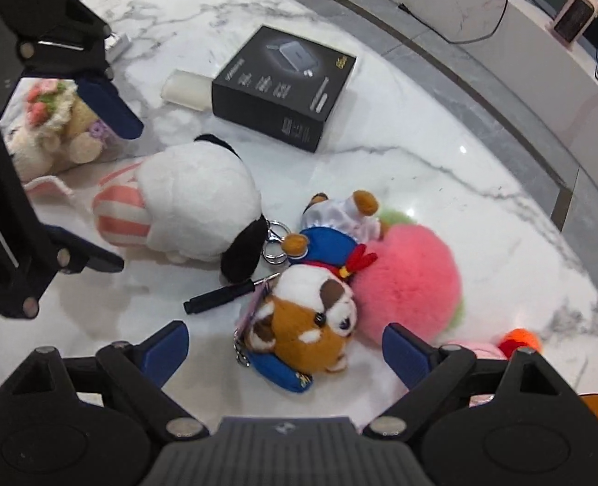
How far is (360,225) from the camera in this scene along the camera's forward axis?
216mm

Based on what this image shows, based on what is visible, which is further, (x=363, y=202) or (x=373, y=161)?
(x=373, y=161)

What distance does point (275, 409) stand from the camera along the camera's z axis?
205mm

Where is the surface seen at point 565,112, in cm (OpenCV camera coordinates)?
(92.2, -44.8, 87.5)

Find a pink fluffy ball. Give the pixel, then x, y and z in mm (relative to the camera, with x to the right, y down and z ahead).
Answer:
(409, 285), at (62, 24, 189)

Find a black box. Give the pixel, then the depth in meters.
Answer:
(288, 87), 0.249 meters

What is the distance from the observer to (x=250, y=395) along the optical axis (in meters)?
0.206

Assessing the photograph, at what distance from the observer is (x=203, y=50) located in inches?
12.14

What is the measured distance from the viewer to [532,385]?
6.9 cm

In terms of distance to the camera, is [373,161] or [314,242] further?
[373,161]

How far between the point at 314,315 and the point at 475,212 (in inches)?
7.85

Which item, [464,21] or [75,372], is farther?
[464,21]

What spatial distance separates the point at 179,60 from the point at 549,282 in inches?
17.05

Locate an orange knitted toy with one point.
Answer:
(521, 341)

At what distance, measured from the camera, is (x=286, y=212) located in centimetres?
25.6

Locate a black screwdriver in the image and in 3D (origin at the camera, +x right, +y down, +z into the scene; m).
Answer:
[228, 292], at (-0.046, 0.032, 0.220)

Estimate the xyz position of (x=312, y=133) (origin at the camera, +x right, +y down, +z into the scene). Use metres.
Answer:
(0.011, -0.084, 0.257)

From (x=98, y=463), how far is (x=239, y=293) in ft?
0.596

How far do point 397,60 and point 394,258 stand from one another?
3.078 ft

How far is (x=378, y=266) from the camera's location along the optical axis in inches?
7.85

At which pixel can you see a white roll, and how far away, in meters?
[186, 91], 0.269 meters

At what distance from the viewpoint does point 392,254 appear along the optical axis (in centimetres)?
19.9
